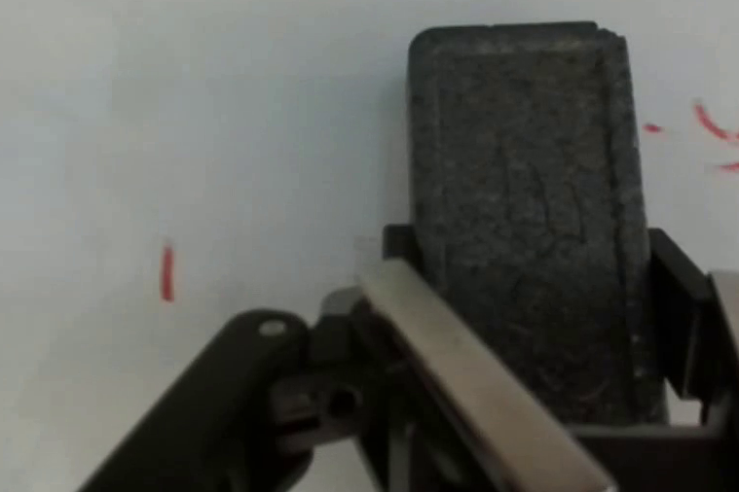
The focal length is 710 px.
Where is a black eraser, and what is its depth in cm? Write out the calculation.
Pixel: (524, 147)
Edge pixels: (417, 237), (644, 215)
Span in pixels = sqrt((644 - 417)**2 + (237 - 215)**2) = 228 px
Real span ~ 4.9 cm
Distance from the camera = focal length * real span / span in pixels = 710 * 4.9 / 228 = 15.3 cm
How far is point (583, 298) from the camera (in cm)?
14.8
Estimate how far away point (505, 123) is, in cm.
15.7
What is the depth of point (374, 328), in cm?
11.6
